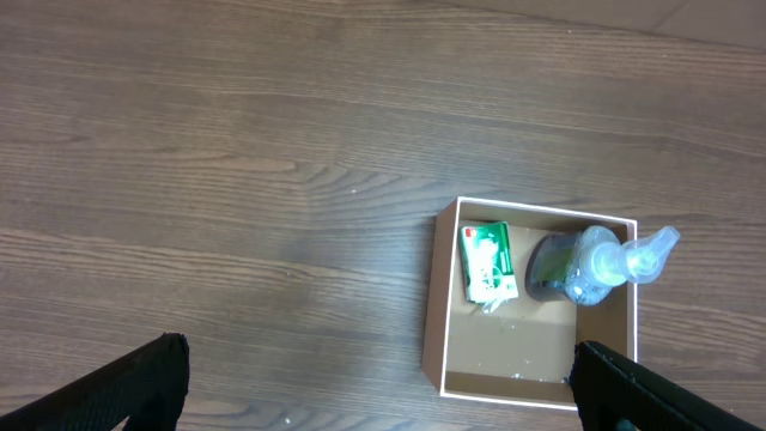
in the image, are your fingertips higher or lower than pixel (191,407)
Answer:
higher
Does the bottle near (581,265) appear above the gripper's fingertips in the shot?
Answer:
yes
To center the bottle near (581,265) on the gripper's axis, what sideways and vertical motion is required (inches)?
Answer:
right by 7.4 in, down by 5.2 in
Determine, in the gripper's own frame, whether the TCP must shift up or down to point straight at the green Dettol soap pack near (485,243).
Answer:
down
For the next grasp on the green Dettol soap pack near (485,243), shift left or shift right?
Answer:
right
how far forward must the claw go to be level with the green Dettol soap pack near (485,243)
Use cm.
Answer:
31.7 cm
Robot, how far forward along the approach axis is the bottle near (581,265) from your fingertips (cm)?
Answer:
24.2 cm
